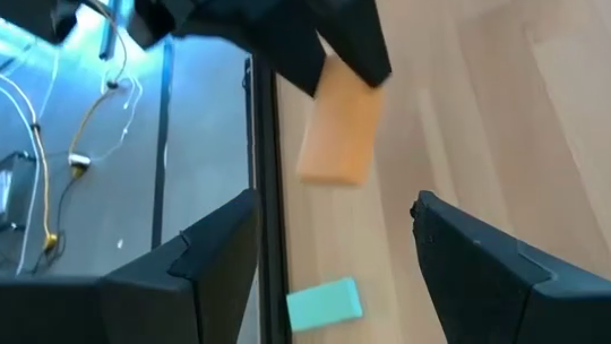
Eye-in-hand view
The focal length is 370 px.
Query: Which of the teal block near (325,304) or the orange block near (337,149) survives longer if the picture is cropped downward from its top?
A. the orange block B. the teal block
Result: B
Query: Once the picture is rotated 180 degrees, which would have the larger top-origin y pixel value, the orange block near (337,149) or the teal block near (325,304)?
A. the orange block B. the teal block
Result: A
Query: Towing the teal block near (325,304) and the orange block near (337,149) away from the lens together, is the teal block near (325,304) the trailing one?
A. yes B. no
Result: B
